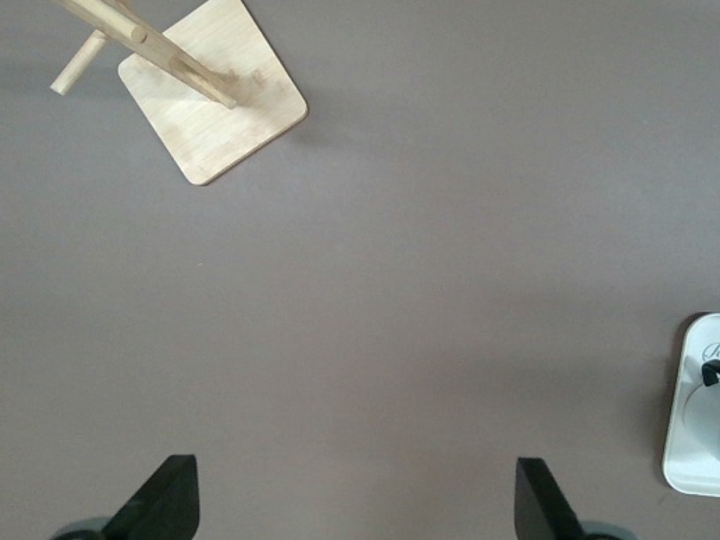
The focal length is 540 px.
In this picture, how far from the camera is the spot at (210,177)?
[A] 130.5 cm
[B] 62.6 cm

B

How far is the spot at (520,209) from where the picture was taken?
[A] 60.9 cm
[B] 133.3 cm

A

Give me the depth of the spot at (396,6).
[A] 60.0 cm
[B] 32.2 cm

A

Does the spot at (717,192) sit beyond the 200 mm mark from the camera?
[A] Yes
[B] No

A

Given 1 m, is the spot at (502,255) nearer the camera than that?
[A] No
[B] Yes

B

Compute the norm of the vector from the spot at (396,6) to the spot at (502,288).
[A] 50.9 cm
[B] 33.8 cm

B

